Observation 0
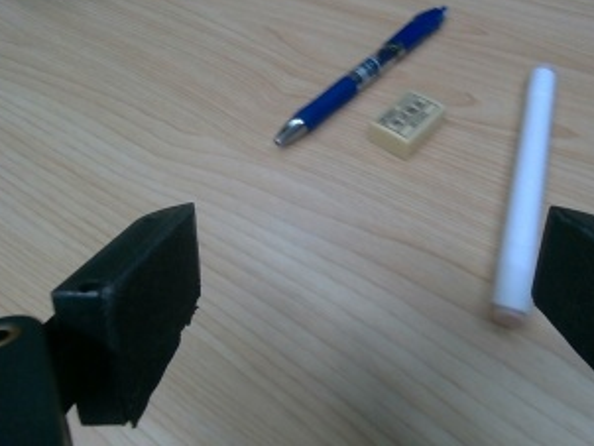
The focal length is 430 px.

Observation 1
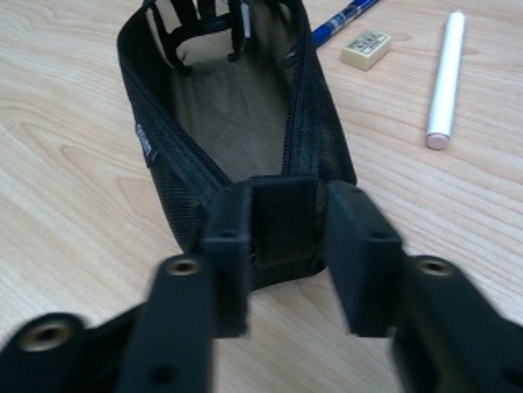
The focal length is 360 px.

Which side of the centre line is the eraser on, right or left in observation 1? Right
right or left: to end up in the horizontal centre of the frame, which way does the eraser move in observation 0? Left
